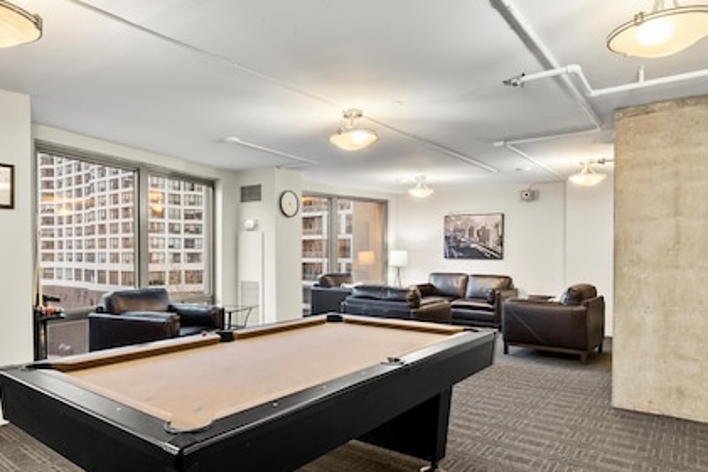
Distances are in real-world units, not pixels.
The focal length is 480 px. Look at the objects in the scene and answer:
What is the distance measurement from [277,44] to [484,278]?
685 cm

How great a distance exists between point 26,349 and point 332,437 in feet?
10.4

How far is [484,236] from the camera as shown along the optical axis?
954 centimetres

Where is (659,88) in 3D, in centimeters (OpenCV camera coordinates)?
(226, -109, 388)

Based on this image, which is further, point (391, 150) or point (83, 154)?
point (391, 150)

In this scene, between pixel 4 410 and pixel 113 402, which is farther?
pixel 4 410

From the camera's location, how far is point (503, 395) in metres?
4.49

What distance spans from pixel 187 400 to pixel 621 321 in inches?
149

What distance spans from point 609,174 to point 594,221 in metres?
0.80

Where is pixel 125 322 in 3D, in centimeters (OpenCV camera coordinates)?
(-213, 81, 426)

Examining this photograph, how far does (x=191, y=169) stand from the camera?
6498 mm

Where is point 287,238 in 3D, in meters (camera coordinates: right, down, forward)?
(-1.02, 0.05, 7.12)

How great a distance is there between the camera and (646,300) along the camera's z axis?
4113mm

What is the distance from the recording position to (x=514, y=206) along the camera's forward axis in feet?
30.5

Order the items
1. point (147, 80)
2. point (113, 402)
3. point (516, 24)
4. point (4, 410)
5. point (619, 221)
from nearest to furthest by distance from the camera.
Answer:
1. point (113, 402)
2. point (4, 410)
3. point (516, 24)
4. point (147, 80)
5. point (619, 221)

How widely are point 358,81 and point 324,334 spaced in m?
1.83

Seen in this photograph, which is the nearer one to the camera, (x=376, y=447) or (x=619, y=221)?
(x=376, y=447)

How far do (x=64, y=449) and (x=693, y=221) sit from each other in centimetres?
438

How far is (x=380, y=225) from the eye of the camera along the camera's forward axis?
10492 millimetres

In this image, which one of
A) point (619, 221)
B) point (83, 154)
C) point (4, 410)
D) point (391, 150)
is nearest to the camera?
point (4, 410)

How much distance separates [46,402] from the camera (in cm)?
152

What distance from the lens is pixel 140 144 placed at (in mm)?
5360

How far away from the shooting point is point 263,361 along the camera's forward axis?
2.33 m
